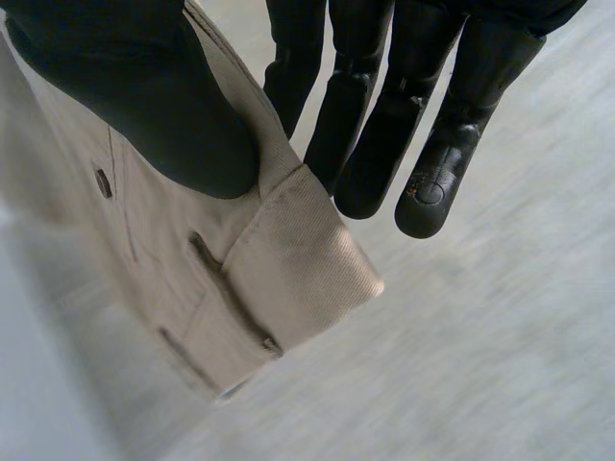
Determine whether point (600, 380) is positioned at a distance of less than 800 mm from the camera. yes
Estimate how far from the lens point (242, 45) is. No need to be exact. 688 mm
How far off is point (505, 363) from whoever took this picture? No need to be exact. 539 mm
